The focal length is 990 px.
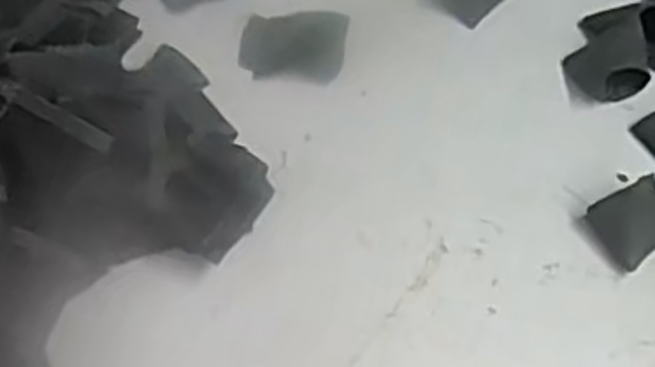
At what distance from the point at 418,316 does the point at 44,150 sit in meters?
0.178

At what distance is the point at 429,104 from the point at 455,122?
0.018 m

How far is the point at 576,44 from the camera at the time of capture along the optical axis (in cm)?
54.5

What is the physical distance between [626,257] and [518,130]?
9.1 cm

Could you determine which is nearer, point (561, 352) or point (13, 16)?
point (561, 352)

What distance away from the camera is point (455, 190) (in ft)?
1.604

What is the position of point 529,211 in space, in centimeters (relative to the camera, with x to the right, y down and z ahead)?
(9.9, 1.4, 47.9)

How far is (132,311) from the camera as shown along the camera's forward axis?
450 millimetres

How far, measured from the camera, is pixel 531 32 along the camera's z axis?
0.551 metres

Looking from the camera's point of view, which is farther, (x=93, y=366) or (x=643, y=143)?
(x=643, y=143)

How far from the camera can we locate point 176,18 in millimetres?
552

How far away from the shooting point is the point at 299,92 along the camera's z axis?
52.6 centimetres

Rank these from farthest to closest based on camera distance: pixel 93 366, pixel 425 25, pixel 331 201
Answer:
pixel 425 25 > pixel 331 201 > pixel 93 366

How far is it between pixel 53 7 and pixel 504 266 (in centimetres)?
26.6

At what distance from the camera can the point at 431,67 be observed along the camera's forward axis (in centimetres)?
53.6

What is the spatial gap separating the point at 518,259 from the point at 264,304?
0.401 feet

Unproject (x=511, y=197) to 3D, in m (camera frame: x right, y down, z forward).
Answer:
(0.091, 0.007, 0.485)

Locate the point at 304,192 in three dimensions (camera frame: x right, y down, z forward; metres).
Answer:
(-0.011, 0.004, 0.489)

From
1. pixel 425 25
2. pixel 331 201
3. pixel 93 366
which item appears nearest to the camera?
pixel 93 366

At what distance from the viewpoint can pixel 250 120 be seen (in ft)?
1.675

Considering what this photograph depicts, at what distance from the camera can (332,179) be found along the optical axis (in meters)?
0.494

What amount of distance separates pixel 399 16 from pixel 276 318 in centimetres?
19.8

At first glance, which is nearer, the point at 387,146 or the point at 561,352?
the point at 561,352
